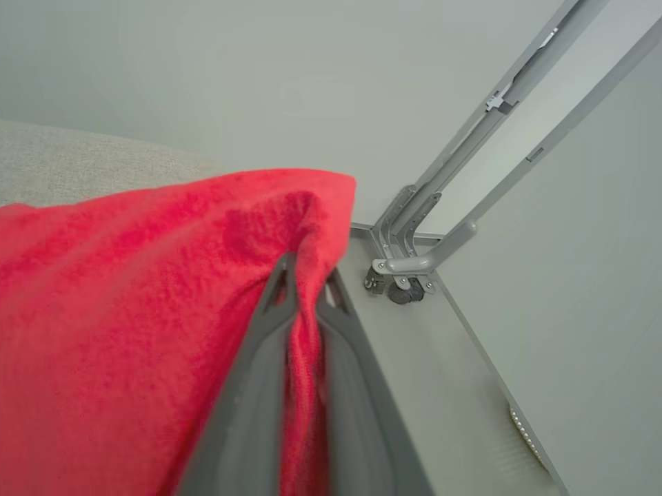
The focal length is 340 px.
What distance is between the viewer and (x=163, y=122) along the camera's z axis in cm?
58.9

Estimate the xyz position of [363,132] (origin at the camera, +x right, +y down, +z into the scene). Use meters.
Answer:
(0.070, -0.254, 0.750)

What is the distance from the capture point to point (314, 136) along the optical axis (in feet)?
2.35

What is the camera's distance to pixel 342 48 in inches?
23.65

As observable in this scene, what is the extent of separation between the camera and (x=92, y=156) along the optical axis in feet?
0.94

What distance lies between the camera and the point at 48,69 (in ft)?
1.54

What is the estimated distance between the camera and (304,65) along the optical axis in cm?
59.9

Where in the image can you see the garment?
(75,331)

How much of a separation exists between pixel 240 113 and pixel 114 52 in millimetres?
216

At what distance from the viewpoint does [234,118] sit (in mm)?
629

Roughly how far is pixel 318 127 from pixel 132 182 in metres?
0.48

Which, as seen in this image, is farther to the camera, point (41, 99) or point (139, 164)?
point (41, 99)

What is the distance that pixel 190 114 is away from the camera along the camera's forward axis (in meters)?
0.59

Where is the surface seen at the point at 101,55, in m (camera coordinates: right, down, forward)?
(-0.350, -0.294, 0.481)

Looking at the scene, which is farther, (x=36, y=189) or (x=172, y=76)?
(x=172, y=76)

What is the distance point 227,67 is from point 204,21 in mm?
75

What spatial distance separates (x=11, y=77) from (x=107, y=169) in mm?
379

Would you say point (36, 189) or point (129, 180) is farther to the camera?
point (129, 180)
